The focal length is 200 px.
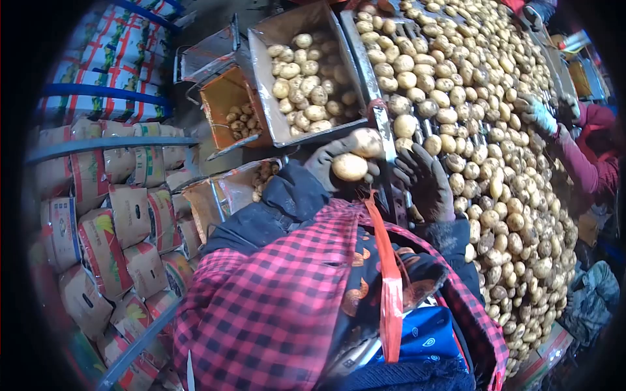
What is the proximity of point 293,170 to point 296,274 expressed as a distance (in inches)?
8.33

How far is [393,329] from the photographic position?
10.4 cm

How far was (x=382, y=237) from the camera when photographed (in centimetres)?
15.2

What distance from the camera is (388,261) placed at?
0.129 m

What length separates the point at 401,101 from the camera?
16.11 inches

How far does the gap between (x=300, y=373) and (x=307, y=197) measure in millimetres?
274

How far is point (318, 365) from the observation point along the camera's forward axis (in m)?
0.088

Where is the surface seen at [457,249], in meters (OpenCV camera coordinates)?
(0.244, 0.093, 0.316)

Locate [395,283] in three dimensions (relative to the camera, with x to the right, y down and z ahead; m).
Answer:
(0.042, 0.052, 0.114)

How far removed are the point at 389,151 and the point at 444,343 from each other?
1.284ft

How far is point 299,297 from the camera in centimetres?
13.6

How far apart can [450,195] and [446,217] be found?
42 millimetres

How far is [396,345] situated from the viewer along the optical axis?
0.100 metres

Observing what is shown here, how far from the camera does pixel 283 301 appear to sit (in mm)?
131

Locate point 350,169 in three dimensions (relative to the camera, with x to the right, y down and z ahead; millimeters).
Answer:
(35, -50, 326)

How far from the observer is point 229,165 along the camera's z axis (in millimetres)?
1362

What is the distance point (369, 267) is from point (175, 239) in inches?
53.91
